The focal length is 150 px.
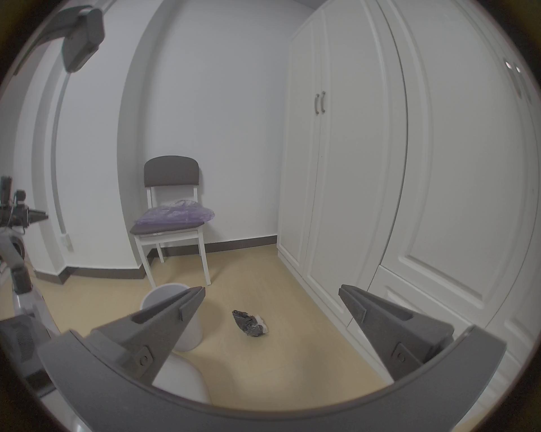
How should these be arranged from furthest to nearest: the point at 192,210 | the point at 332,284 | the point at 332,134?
1. the point at 192,210
2. the point at 332,284
3. the point at 332,134

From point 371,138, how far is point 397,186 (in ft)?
0.593

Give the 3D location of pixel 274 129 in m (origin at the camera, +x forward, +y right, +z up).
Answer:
(1.098, 0.033, 0.730)

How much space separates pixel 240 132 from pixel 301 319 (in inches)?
51.21

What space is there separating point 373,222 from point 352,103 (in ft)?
1.472

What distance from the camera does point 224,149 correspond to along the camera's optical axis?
3.321 ft

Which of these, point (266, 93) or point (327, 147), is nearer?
point (327, 147)

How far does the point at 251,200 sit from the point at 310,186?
0.612 m

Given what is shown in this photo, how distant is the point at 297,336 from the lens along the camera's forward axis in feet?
1.832

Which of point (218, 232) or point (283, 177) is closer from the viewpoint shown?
point (283, 177)

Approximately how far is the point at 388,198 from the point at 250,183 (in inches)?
38.77

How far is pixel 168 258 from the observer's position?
104.3cm

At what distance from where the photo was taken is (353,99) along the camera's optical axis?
1.330ft

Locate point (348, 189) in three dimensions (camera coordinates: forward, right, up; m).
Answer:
(0.512, 0.299, 0.104)

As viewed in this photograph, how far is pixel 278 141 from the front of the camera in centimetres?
114.9

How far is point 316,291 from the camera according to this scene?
726 mm

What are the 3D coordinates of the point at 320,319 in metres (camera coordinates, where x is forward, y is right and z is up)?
(0.650, 0.265, -0.541)

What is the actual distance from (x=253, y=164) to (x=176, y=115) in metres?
0.696

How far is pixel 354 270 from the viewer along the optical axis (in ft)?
1.636

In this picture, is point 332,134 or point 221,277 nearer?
point 332,134

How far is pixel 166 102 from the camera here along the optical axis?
2.394 feet

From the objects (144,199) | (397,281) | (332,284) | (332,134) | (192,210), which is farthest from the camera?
(144,199)

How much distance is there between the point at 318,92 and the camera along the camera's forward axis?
558mm
